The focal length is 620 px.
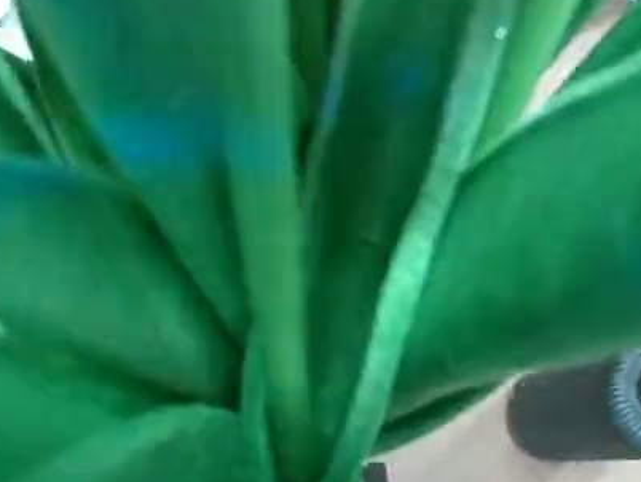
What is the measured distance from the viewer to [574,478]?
23.71 inches

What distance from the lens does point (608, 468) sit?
0.61 metres

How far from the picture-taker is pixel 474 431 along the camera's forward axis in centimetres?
60.6

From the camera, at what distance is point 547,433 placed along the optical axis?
1.720 ft

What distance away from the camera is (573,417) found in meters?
0.48

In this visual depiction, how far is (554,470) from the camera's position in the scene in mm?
601

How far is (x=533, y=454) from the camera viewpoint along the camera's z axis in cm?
58.5
